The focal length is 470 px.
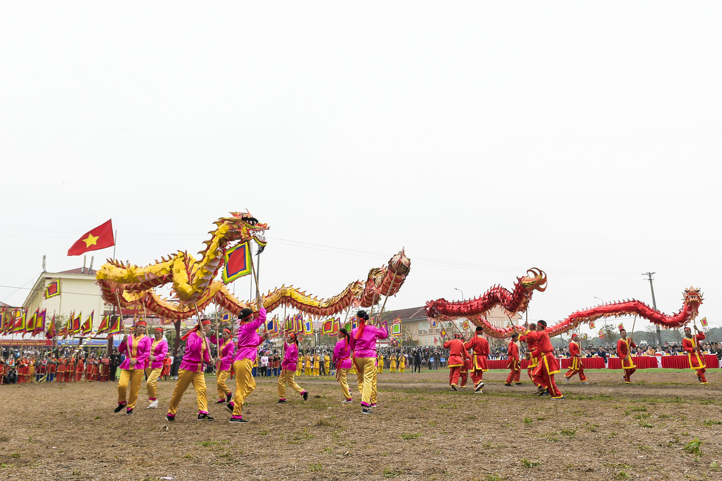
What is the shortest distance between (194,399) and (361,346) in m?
6.41

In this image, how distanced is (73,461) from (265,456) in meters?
2.40

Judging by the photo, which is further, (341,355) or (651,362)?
(651,362)

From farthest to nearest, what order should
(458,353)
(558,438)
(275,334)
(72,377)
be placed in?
(72,377) > (275,334) > (458,353) > (558,438)

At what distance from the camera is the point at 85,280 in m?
64.0

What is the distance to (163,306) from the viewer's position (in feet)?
63.6

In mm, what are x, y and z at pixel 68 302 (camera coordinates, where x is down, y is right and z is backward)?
(8484, -39865, -63719)

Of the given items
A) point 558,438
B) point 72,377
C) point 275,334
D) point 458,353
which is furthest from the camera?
point 72,377

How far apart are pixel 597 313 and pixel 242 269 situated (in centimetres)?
1533

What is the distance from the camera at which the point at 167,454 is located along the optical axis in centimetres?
607

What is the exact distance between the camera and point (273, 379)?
81.8 ft

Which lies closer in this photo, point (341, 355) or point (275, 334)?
point (341, 355)

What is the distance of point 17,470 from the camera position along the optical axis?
5375 millimetres

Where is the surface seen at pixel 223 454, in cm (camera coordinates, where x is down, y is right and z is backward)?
(273, -175, -596)

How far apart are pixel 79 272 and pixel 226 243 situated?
6754cm

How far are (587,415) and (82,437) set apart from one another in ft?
28.3

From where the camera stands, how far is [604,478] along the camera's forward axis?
458cm

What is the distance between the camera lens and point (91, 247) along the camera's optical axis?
16.0m

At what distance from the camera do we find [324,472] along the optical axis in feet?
16.5

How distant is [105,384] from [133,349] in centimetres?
1586

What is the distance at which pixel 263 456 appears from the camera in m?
5.84

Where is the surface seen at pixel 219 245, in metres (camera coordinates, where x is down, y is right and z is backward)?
(0.15, -4.26, -14.07)

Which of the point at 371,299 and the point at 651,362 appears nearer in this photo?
the point at 371,299
